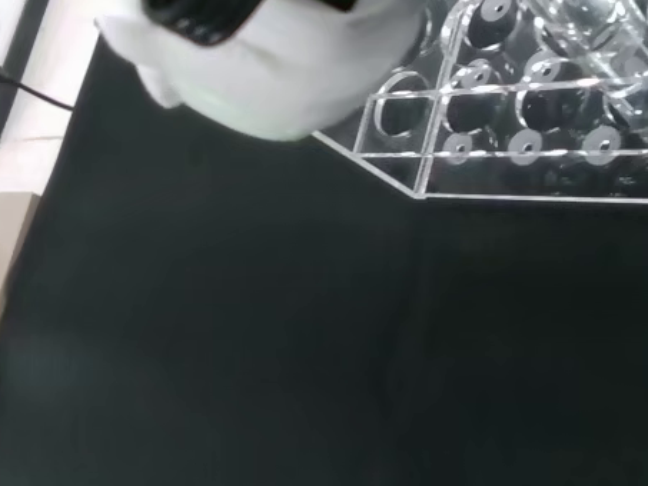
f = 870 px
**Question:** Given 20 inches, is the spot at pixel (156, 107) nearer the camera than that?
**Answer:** yep

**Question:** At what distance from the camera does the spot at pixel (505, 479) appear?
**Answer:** 8.9 inches

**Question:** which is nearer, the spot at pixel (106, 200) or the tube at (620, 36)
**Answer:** the tube at (620, 36)

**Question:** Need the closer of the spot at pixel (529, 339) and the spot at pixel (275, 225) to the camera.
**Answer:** the spot at pixel (529, 339)

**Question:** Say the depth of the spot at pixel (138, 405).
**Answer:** 13.1 inches

